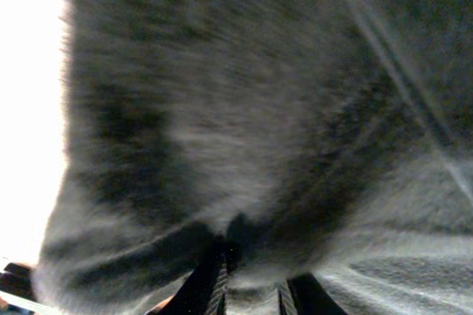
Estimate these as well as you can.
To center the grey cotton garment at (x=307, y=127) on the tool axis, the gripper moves 1cm right and 5cm up.
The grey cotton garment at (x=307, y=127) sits 6cm from the camera.
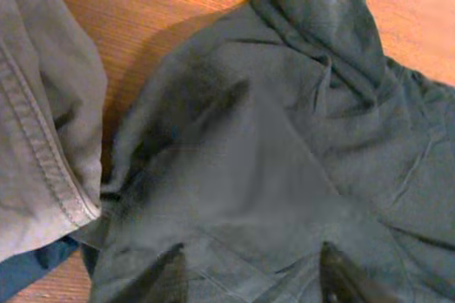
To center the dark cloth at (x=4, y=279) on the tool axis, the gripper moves 13cm left and 5cm down.
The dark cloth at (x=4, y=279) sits 15cm from the camera.
